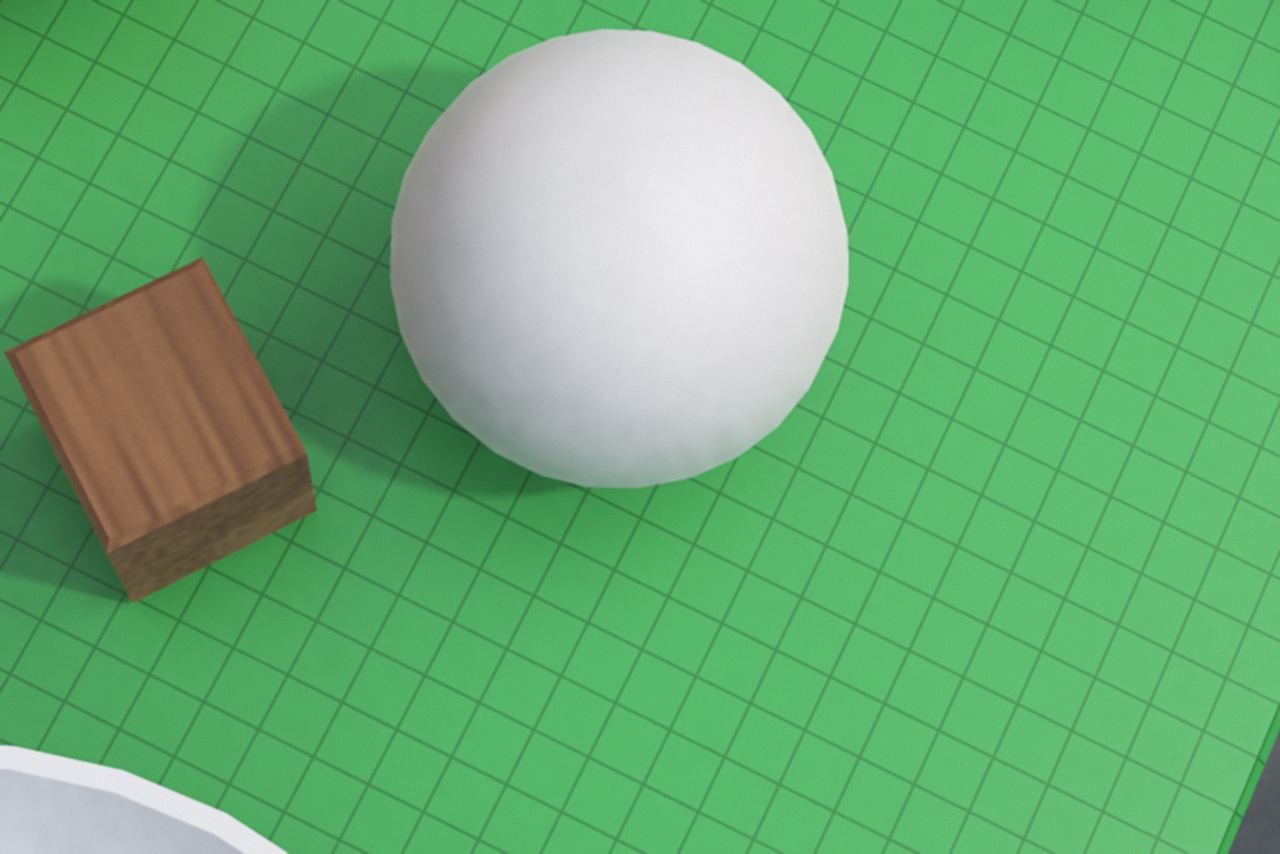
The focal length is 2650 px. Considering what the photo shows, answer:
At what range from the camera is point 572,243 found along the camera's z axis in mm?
354

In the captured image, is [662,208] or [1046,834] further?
[1046,834]

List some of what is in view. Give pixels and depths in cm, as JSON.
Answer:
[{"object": "ball", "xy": [618, 258], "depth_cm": 35.4}]

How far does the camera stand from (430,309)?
368 mm

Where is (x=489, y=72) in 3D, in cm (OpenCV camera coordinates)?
(-2.1, -5.1, 37.9)

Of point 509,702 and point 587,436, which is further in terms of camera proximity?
point 509,702

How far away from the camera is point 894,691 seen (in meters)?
0.407

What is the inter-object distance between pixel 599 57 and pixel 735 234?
0.033 meters

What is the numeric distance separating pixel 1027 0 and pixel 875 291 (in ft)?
0.190

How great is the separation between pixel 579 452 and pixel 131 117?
0.342 feet

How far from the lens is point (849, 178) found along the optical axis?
0.429 meters

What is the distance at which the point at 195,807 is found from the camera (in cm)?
34.7

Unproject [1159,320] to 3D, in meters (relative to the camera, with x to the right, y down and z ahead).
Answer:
(0.084, -0.017, 0.427)

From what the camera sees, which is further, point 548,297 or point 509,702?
point 509,702

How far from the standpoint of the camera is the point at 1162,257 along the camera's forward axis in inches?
16.91

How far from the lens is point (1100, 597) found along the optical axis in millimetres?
414

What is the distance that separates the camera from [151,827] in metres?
0.351

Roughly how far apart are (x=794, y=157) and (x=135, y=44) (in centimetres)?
12.0
